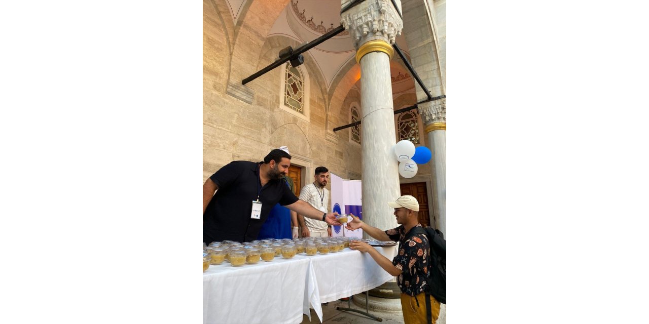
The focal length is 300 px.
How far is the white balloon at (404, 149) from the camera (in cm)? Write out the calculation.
Opposite edges: (404, 139), (404, 161)
Actual span ≈ 30.6 cm
Span in pixels = 161 - 139 = 22 px
Depth = focal length · actual span / span in pixels = 300 · 30.6 / 22 = 417.3 cm
